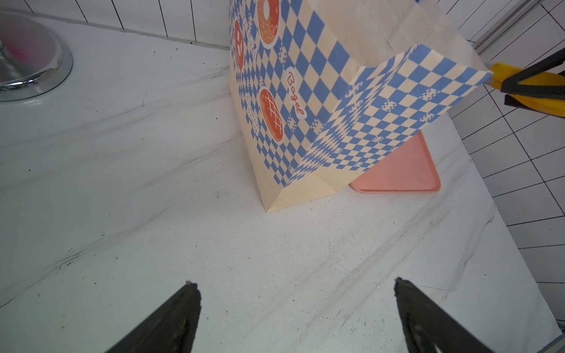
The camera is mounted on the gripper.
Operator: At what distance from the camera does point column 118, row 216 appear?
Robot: about 271 mm
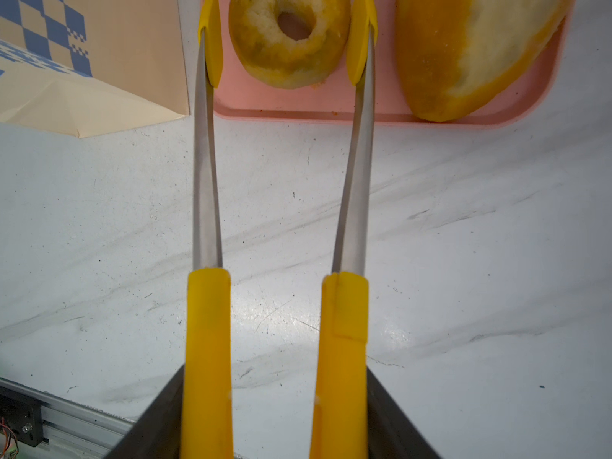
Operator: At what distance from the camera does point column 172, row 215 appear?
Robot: about 265 mm
